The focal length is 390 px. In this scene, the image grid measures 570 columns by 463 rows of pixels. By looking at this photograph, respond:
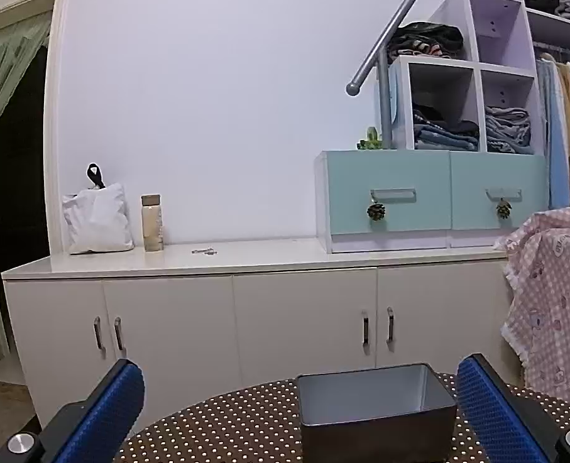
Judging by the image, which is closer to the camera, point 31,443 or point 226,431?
point 31,443

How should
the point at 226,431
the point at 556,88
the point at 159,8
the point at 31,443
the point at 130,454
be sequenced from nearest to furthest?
1. the point at 31,443
2. the point at 130,454
3. the point at 226,431
4. the point at 556,88
5. the point at 159,8

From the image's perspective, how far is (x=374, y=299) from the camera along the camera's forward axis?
0.996m

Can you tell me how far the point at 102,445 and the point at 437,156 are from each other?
112.3cm

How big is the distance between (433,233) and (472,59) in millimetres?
573

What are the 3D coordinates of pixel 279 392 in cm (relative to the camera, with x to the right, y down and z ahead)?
(-0.8, 20.5, 46.6)

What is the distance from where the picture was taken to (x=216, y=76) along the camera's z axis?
1382 mm

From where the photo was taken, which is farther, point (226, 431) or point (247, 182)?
point (247, 182)

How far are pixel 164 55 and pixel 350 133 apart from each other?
2.595ft

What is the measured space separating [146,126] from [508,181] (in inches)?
50.75

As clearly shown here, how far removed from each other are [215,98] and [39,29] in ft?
3.767

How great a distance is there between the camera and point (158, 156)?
1.412 metres

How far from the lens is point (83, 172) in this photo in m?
1.422

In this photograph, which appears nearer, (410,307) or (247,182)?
(410,307)

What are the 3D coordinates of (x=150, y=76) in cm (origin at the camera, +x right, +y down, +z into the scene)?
(-53.0, -61.1, 138.5)

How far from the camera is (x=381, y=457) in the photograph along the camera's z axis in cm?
29.5

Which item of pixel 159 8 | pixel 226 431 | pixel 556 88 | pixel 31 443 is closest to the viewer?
pixel 31 443

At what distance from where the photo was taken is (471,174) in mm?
1058

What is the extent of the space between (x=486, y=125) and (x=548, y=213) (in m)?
0.340

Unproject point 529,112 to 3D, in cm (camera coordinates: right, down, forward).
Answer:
(82.2, -41.8, 109.0)

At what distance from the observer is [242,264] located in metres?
1.019

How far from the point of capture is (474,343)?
3.306ft

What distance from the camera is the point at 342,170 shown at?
41.51 inches
